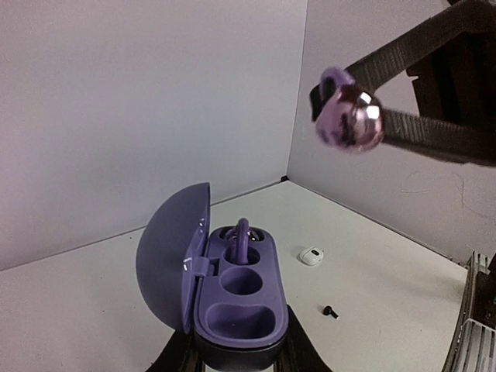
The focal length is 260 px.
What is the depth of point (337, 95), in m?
0.07
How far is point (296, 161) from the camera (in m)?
0.99
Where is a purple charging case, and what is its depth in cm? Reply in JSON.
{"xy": [235, 298], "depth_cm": 6.8}
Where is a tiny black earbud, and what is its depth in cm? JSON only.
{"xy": [330, 311], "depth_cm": 42.9}
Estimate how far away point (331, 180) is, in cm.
89.6
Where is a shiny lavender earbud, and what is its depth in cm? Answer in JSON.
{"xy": [349, 118], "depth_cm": 6.4}
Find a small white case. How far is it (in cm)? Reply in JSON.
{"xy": [311, 255], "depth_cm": 56.3}
